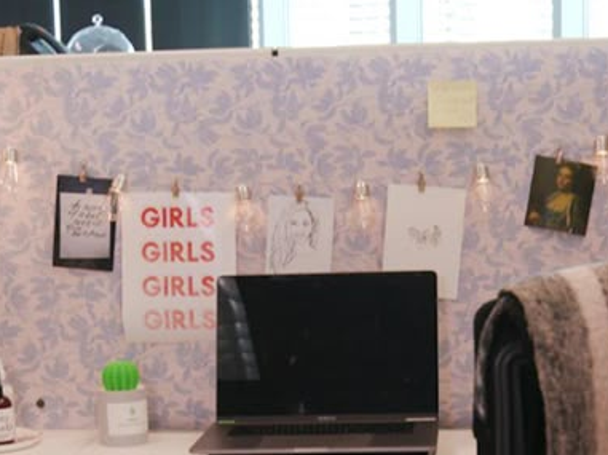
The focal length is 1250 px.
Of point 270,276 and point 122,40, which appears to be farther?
point 122,40

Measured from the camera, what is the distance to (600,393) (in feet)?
2.84

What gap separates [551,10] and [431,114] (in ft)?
12.3

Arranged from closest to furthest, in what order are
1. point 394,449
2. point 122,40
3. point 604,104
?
point 394,449 < point 604,104 < point 122,40

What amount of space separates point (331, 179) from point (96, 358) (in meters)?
0.48

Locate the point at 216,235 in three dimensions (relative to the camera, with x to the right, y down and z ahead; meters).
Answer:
(-0.14, 0.01, 2.00)

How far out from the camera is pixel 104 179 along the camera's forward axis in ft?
6.65

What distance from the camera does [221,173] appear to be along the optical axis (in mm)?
2009

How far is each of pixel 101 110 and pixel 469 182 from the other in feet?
1.96

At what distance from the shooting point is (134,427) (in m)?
1.92

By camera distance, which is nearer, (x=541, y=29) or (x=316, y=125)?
(x=316, y=125)

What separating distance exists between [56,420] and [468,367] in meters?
0.68

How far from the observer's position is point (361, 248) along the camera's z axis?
199 centimetres

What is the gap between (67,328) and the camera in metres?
2.03

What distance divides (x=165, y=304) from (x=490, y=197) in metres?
0.54

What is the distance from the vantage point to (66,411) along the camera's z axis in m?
2.04

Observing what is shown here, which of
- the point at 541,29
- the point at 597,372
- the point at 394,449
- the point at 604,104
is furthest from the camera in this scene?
the point at 541,29

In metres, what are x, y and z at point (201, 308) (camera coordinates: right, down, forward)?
(-0.16, 0.13, 2.00)

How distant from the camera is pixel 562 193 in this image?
1960 millimetres

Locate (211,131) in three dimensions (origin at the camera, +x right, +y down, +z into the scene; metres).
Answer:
(-0.15, -0.15, 2.01)

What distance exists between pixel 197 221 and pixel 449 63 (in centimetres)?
47

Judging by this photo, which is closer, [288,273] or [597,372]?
[597,372]

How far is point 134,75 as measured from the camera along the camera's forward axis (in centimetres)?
202
